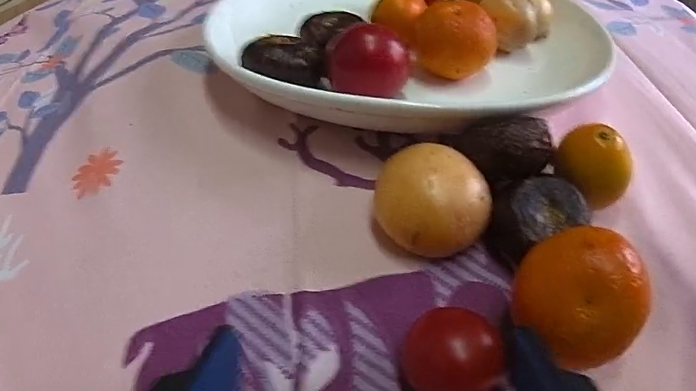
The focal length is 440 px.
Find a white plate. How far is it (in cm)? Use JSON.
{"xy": [567, 64], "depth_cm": 25.1}
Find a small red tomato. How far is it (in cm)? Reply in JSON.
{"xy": [451, 351], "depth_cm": 11.6}
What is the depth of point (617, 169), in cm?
16.1
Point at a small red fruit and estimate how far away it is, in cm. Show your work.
Position in the image: (368, 61)
Endpoints: (329, 55), (410, 64)
Size in pixels = √((410 - 329)² + (64 - 55)²) = 81 px
Actual size ≈ 3.9 cm
Distance from the camera = focal length × actual size / size in pixels = 440 × 3.9 / 81 = 21.2 cm
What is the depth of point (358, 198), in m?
0.184
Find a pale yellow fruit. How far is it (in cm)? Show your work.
Position in the image: (432, 197)
Endpoints: (389, 159), (473, 243)
Size in pixels = √((473 - 389)² + (243 - 159)²) = 119 px
Actual size ≈ 4.3 cm
Distance from the camera = focal length × actual size / size in pixels = 440 × 4.3 / 119 = 15.9 cm
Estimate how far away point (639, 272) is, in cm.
11.4
